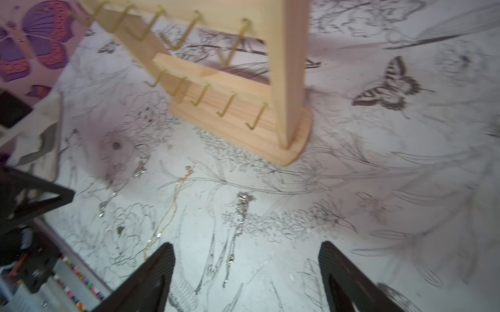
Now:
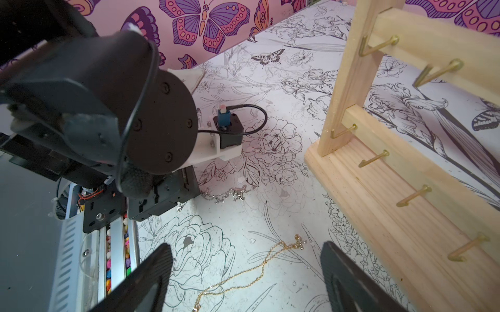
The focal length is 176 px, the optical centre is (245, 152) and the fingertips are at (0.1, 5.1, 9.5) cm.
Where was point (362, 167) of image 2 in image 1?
[205, 92]
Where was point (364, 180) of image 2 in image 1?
[209, 100]
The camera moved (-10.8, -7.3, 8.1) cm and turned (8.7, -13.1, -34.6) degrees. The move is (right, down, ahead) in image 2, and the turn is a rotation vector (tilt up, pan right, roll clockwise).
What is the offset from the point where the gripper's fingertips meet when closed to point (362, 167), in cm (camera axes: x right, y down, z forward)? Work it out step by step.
Same point in image 1: (205, 92)
Lens distortion: small
Corrected for the turn = (205, 92) rotated by (-8.7, 13.1, 34.6) degrees = (276, 120)
Disparity in x = 276 - 362 = -86 px
Pixels from centre = 276 - 245 = 31 px
Depth = (focal length · move right - pixels from centre · move ahead) / disparity = (176 · (-10.8) - 31 · 8.1) / (-86) = (-1900.8 - 251.1) / (-86) = -2151.9 / (-86) = 25.0 cm
Right of the camera ≈ 16.7 cm
Down from the camera ≈ 2.0 cm
From the fingertips = (right, down, depth) - fingertips = (16.7, 2.0, 25.0) - (0.1, 5.1, 9.5) = (16.6, -3.1, 15.5) cm
Is that point where the fingertips would close? no
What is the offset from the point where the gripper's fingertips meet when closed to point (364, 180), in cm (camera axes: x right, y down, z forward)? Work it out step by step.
Same point in image 1: (209, 100)
Lens distortion: small
Corrected for the turn = (209, 100) rotated by (-8.7, 13.1, 34.6) degrees = (275, 128)
Disparity in x = 275 - 364 = -89 px
Pixels from centre = 275 - 245 = 30 px
Depth = (focal length · move right - pixels from centre · move ahead) / disparity = (176 · (-10.8) - 30 · 8.1) / (-89) = (-1900.8 - 243) / (-89) = -2143.8 / (-89) = 24.1 cm
Right of the camera ≈ 16.3 cm
Down from the camera ≈ 3.5 cm
From the fingertips = (right, down, depth) - fingertips = (16.3, 3.5, 24.1) - (0.1, 5.1, 9.5) = (16.2, -1.6, 14.6) cm
Is that point where the fingertips would close? no
